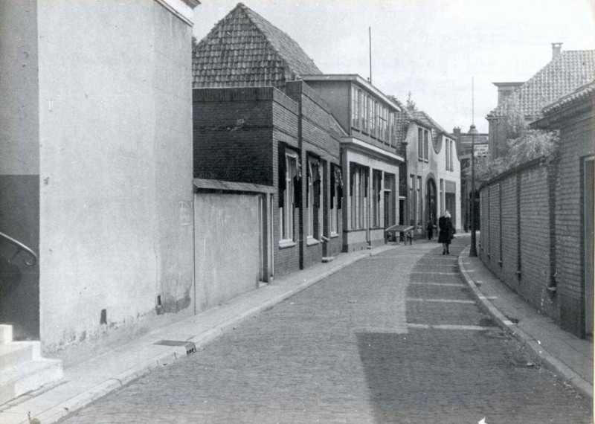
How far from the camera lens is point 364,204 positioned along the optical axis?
3191 cm

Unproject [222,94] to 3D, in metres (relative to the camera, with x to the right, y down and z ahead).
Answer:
(-1.83, -2.87, 17.31)

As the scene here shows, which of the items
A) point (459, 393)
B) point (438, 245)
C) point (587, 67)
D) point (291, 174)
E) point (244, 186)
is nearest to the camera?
point (459, 393)

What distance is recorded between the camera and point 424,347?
9320 mm

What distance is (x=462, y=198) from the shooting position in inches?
2303

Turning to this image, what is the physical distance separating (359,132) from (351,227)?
13.6 feet

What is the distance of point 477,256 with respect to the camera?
26594 millimetres

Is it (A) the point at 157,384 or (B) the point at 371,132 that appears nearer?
(A) the point at 157,384

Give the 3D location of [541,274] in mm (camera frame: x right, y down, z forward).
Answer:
(4048, 1029, 11703)

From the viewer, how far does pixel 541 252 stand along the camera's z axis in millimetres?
11609

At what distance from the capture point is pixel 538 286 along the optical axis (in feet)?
39.3

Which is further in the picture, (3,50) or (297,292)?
(297,292)

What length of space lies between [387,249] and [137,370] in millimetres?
25176

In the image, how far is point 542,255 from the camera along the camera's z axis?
11.6 meters

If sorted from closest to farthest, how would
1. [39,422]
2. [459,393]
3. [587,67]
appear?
[39,422], [459,393], [587,67]

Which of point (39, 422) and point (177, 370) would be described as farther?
point (177, 370)

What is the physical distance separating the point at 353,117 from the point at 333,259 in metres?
7.01

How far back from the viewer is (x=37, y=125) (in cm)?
722

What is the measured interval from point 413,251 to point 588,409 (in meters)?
24.7

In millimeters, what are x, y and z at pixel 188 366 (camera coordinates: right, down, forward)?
(-1273, 1803, 8250)

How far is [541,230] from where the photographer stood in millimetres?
11672

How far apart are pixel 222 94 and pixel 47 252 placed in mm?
10518

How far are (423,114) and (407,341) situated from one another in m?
40.7
